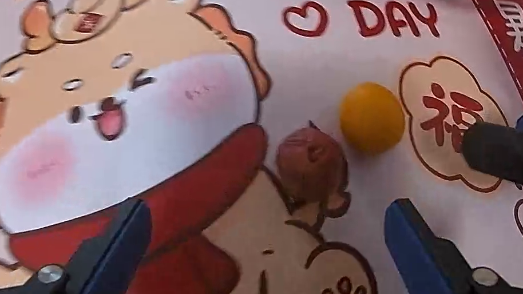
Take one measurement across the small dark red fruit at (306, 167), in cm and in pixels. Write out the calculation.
Actual size ≈ 3.0 cm
Edges: (281, 181), (342, 150)
Size in pixels = √((342 - 281)² + (181 - 150)²) = 68 px
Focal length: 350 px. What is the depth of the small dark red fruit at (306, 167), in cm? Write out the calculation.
Distance = focal length × actual size / size in pixels = 350 × 3.0 / 68 = 15.4 cm
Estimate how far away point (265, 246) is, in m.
0.150
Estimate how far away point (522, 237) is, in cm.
15.7
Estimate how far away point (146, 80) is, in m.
0.184
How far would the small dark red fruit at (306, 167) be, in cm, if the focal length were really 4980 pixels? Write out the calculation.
Distance = focal length × actual size / size in pixels = 4980 × 3.0 / 68 = 219.7 cm
